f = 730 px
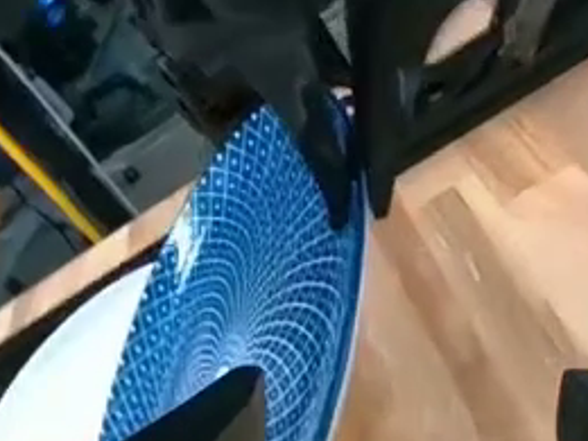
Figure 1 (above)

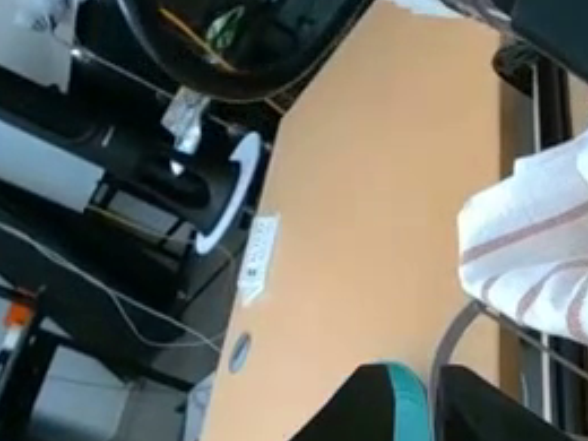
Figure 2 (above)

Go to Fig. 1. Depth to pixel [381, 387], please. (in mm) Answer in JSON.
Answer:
{"answer_mm": 341}
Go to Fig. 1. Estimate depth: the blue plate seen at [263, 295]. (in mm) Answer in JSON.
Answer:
{"answer_mm": 262}
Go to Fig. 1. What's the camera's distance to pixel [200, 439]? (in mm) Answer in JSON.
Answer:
{"answer_mm": 80}
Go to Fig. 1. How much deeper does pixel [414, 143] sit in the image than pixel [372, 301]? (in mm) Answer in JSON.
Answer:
{"answer_mm": 83}
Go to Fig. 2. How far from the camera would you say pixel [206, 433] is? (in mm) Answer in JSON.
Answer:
{"answer_mm": 1205}
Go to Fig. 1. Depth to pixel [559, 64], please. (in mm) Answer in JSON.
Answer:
{"answer_mm": 471}
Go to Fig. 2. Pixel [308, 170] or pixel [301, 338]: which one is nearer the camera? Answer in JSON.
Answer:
{"answer": "pixel [301, 338]"}
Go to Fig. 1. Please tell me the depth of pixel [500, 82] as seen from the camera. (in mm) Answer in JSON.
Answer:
{"answer_mm": 475}
